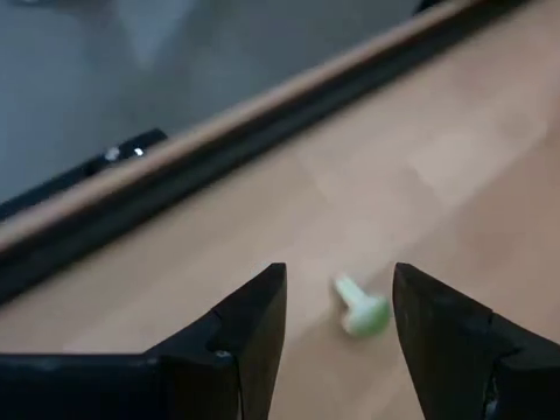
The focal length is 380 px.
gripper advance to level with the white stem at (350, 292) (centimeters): 8.5
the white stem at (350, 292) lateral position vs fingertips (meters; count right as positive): +0.013
